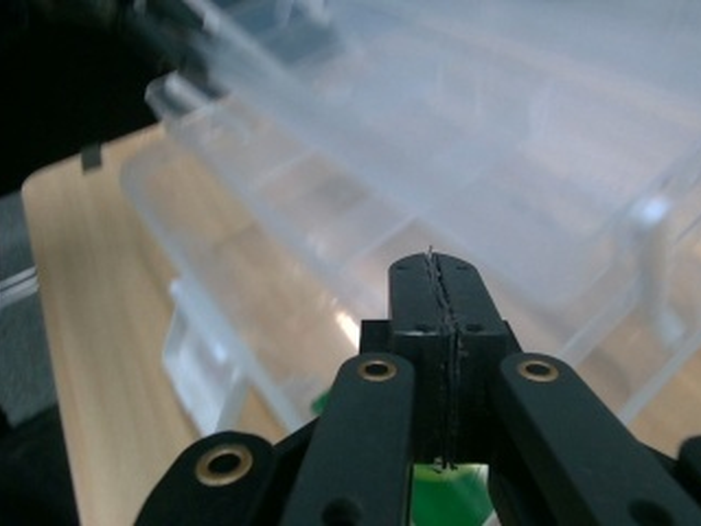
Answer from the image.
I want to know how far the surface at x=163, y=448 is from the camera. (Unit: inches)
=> 11.6
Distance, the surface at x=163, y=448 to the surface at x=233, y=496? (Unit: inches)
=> 11.0
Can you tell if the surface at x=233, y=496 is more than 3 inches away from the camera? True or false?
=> False
